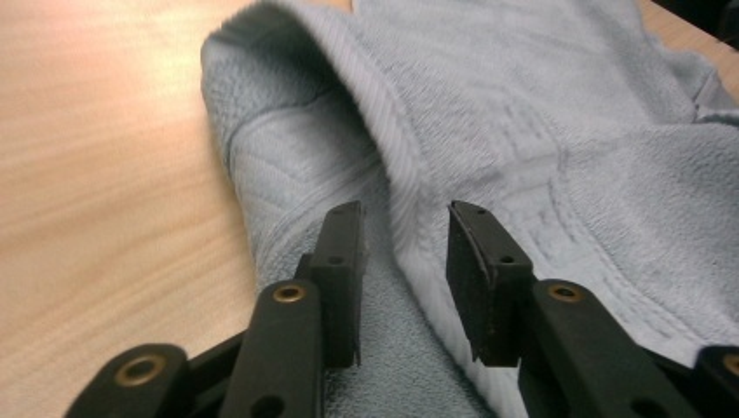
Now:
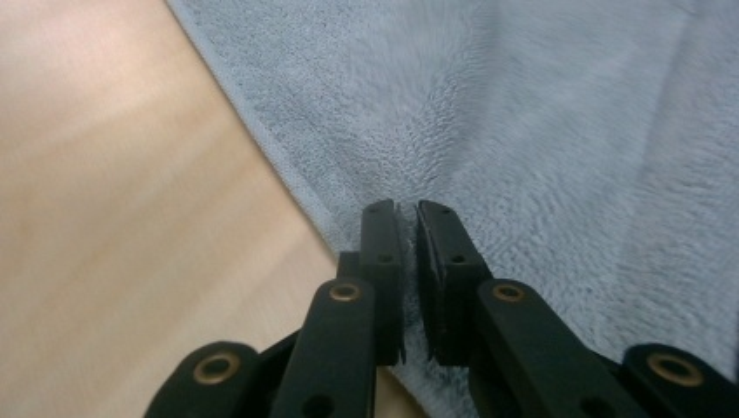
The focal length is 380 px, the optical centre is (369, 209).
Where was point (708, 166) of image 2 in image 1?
out of view
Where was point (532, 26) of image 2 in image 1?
[614, 141]
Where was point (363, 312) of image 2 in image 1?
on the gripper
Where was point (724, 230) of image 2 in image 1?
out of view
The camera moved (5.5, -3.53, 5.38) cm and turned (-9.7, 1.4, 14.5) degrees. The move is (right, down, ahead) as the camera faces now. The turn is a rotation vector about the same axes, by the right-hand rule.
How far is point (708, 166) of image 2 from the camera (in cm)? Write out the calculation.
Match in image 1: out of view, so can't triangulate
Depth by eye ≈ 14.3 cm
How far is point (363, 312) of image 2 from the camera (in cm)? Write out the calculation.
Match in image 1: it moves with the camera, so can't triangulate
Depth by eye ≈ 6.7 cm
